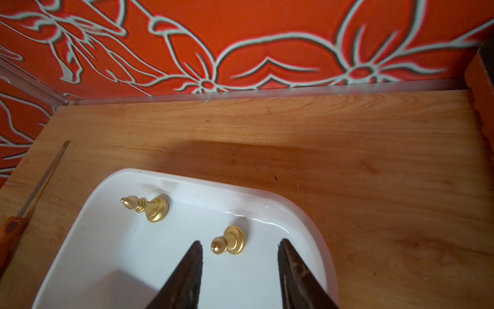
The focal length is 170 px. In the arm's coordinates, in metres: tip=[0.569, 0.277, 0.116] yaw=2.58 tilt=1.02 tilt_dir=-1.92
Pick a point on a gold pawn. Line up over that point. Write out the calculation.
Gold pawn: at (228, 243)
Going straight down, the gripper lands at: (272, 253)
Offset right in the image ≈ -0.040 m
Offset up in the image ≈ 0.008 m
Image right, in the arm's axes = (cos(yaw), sin(yaw)) = (cos(2.58), sin(2.58)) = (-0.846, 0.533)
Image up, in the arm's axes = (-sin(yaw), cos(yaw)) = (-0.533, -0.846)
Move = offset right × image right + offset up × image up = -0.040 × (-0.846, 0.533) + 0.008 × (-0.533, -0.846) = (0.030, -0.028) m
Target = tip + move = (0.569, 0.277) + (0.030, -0.028) = (0.599, 0.249) m
Length of the move = √(0.030² + (-0.028)²) = 0.041 m
Lined up already (within 0.02 m)? 0.041 ≥ 0.02, so no
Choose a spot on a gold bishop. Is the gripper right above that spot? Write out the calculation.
Gold bishop: at (146, 207)
Going straight down, the gripper lands at: (272, 253)
Offset right in the image ≈ -0.141 m
Offset up in the image ≈ 0.044 m
Image right, in the arm's axes = (cos(yaw), sin(yaw)) = (cos(2.58), sin(2.58)) = (-0.846, 0.533)
Image up, in the arm's axes = (-sin(yaw), cos(yaw)) = (-0.533, -0.846)
Move = offset right × image right + offset up × image up = -0.141 × (-0.846, 0.533) + 0.044 × (-0.533, -0.846) = (0.096, -0.112) m
Target = tip + move = (0.569, 0.277) + (0.096, -0.112) = (0.665, 0.165) m
Length of the move = √(0.096² + (-0.112)²) = 0.148 m
Lined up (within 0.02 m)? 0.148 ≥ 0.02, so no
